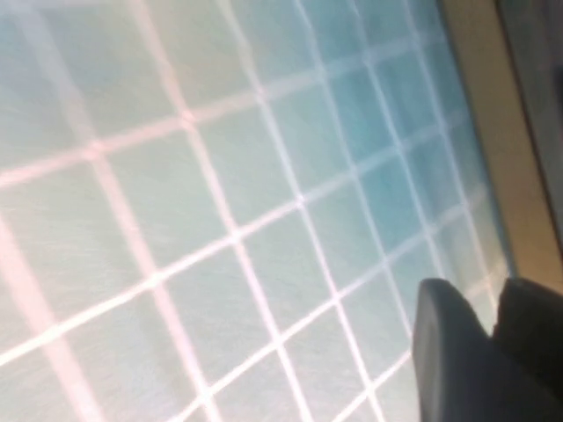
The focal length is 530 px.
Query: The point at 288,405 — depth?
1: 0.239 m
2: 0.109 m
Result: 1
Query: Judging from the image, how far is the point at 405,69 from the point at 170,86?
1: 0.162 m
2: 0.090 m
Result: 1
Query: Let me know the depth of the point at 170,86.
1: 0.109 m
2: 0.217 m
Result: 2
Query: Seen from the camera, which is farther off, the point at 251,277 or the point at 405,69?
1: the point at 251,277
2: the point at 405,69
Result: 2
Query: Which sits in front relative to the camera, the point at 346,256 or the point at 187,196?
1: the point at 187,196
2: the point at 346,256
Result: 1
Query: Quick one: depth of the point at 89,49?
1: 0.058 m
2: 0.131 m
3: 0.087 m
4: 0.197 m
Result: 4
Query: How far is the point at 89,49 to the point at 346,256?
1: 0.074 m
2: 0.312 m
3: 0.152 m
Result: 3
